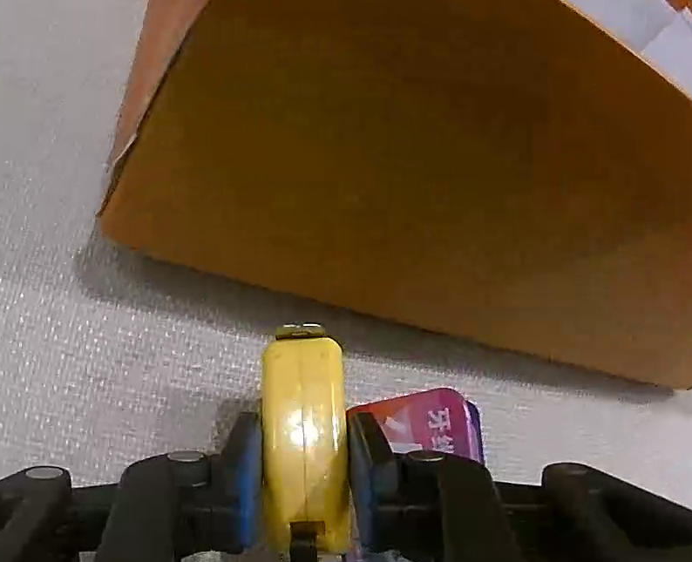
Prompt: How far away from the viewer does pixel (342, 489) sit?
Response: About 13.0 cm.

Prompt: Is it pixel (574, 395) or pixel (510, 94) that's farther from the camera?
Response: My answer is pixel (574, 395).

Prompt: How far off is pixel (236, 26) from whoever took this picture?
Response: The depth is 11.2 cm.

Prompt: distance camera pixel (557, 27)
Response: It's about 12.0 cm away.

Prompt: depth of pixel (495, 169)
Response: Pixel (495, 169) sits about 15.6 cm away.

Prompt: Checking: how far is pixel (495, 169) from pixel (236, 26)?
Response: I get 7.4 cm.

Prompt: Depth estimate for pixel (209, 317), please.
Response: Estimated at 18.2 cm.

